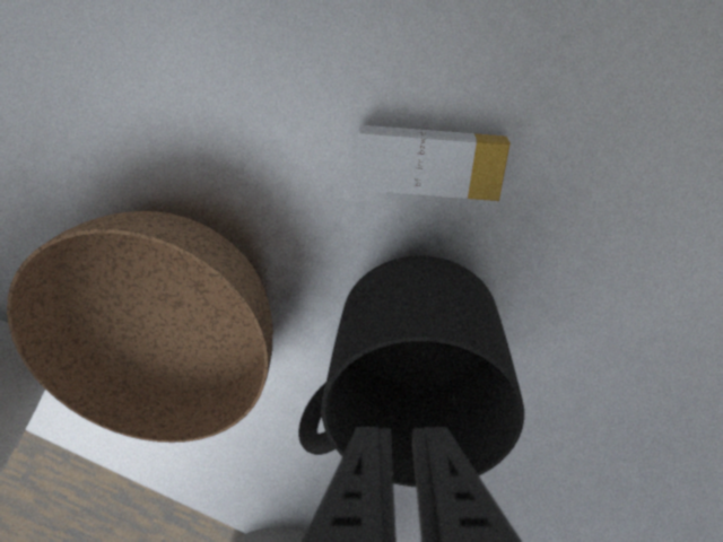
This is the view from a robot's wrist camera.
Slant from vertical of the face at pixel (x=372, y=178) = 90°
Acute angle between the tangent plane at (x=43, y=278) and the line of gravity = 13°
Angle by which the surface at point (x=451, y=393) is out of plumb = 2°
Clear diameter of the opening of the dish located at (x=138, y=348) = 0.12 m
